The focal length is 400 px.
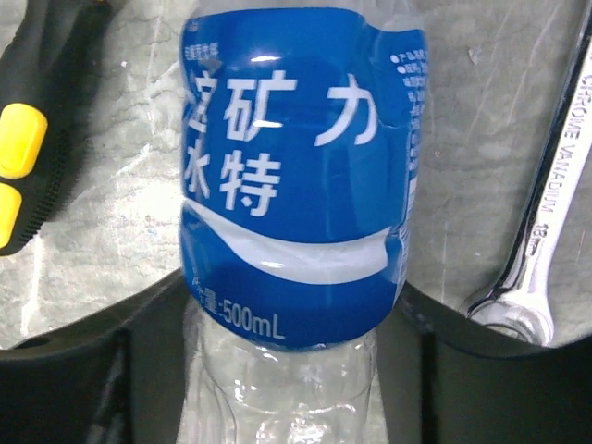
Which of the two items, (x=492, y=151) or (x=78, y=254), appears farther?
(x=78, y=254)

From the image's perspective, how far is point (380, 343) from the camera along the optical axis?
12.4 cm

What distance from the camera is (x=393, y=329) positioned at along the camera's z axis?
0.351 feet

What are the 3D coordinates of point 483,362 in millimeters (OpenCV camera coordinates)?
(26, 19, 54)

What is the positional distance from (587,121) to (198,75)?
11.2 cm

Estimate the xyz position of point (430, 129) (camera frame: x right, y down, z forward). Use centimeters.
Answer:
(4.3, -3.0, 12.8)

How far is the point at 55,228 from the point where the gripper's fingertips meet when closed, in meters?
0.097

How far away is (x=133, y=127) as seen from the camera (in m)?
0.142

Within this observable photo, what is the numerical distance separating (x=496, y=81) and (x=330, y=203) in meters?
0.075

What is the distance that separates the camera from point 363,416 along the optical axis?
17.2cm

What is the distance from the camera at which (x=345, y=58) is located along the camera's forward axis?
79 mm

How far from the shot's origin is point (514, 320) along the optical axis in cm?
14.8

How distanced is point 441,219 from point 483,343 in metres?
0.075

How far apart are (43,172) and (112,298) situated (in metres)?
0.065

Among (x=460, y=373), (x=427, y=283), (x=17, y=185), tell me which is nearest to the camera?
(x=460, y=373)

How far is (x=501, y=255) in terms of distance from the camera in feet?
0.468

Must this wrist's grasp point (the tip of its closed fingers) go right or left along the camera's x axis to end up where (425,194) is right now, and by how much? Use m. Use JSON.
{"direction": "right", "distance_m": 0.048}

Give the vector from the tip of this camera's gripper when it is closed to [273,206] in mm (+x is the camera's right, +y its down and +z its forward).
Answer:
(-2, -21, -64)

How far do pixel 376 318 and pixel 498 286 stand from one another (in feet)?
0.236

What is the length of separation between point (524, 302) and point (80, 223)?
173 mm

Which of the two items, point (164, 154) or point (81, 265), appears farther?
point (81, 265)

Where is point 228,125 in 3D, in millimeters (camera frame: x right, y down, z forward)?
(-14, -20, 83)

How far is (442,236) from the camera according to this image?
0.143m

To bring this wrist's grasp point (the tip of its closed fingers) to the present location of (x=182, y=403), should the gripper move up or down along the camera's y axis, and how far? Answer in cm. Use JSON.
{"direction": "down", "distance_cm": 3.7}

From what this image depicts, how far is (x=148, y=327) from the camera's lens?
9.5cm

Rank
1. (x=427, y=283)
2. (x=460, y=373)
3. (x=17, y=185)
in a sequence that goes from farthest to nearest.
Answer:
(x=427, y=283) > (x=17, y=185) > (x=460, y=373)
